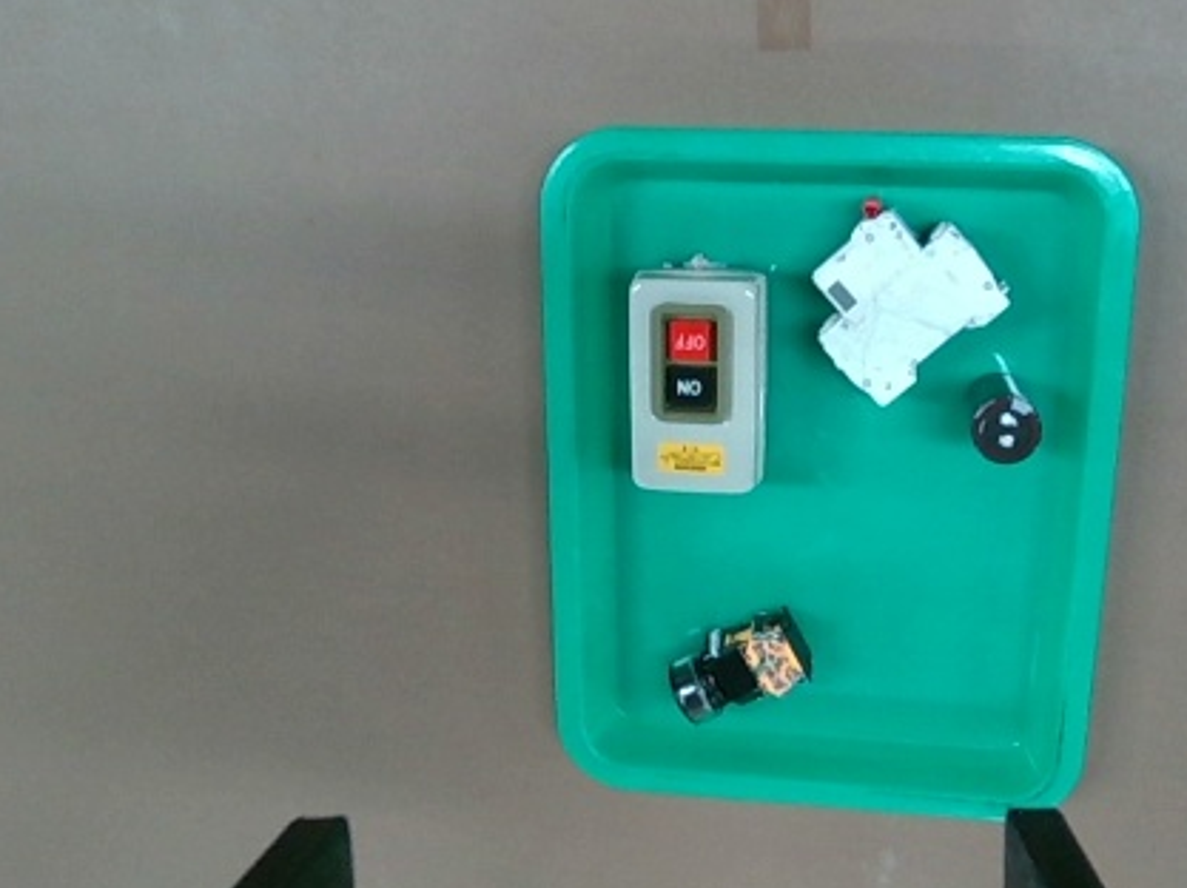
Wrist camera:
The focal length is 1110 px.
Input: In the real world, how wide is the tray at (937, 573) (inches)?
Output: 10 inches.
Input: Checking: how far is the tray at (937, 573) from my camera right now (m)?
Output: 0.55 metres.
